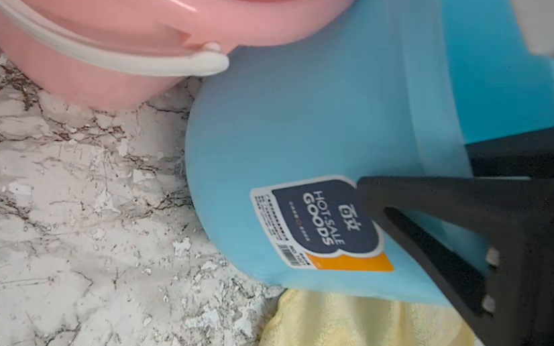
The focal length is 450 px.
Compared with the surface at column 194, row 177, is the surface at column 251, row 334 farther from the camera? (yes/no)
Yes.
Which is the more faraway one, the surface at column 489, row 319 or the surface at column 17, row 256?
surface at column 17, row 256
Which sits in front relative to the camera, the surface at column 309, row 324 or the surface at column 174, row 62?
surface at column 174, row 62
What depth does the camera see the surface at column 66, row 264 at? (Unit: m) Digits only.
0.279
Work out how far the surface at column 251, row 334 is from the surface at column 66, row 264. (Unit: m) Digits only.
0.158
